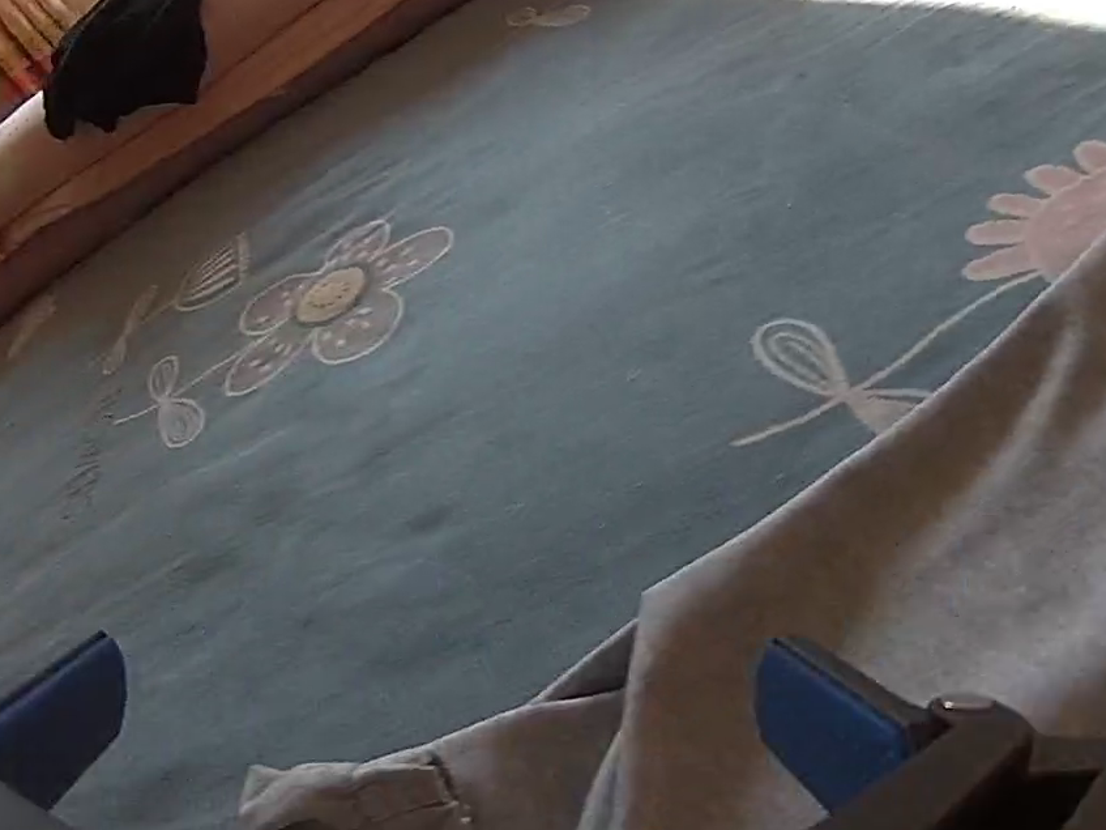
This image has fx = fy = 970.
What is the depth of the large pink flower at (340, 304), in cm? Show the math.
True size ≈ 18.2 cm
Opposite edges: (225, 386), (448, 230)
Apparent size = √((448 - 225)² + (386 - 230)²) = 272 px
Depth = focal length × true size / apparent size = 970 × 18.2 / 272 = 64.9 cm
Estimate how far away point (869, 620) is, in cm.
27.3
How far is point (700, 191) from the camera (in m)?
0.497
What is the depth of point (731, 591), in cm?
30.0
